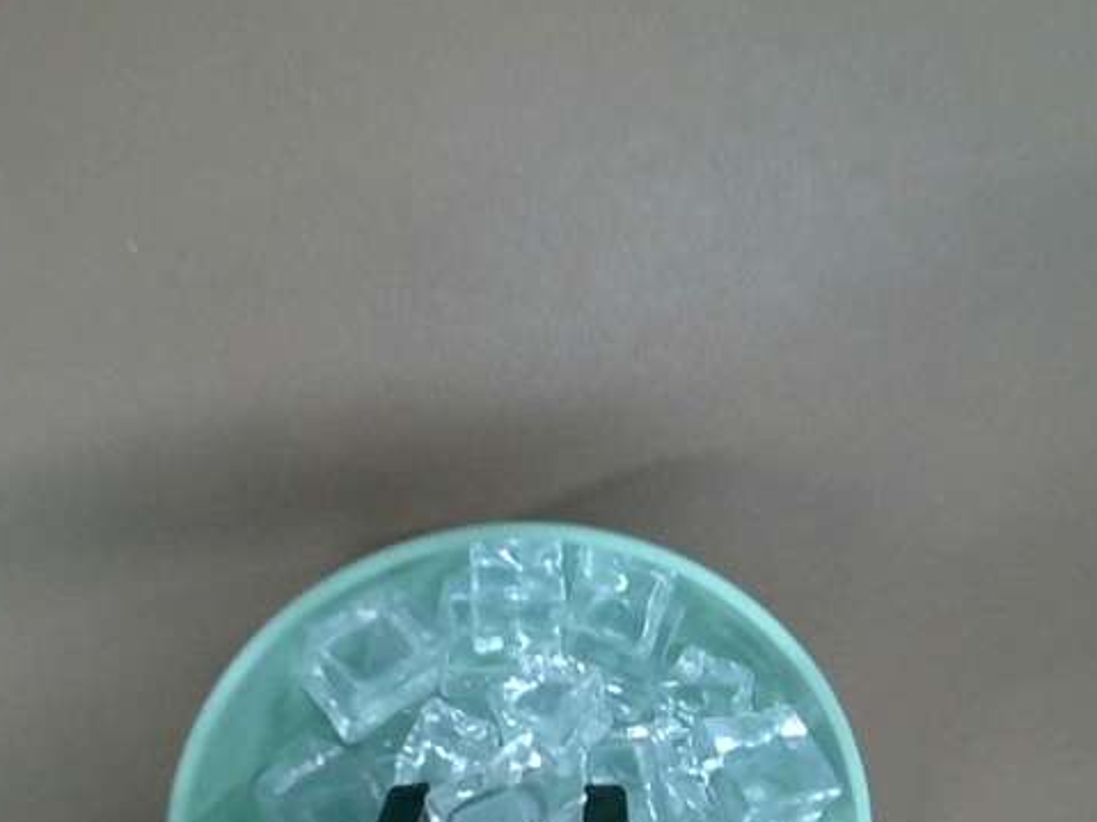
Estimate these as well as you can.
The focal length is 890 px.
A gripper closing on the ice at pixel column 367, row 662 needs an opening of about 2.9 centimetres.
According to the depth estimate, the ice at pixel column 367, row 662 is 18.2 centimetres from the camera.
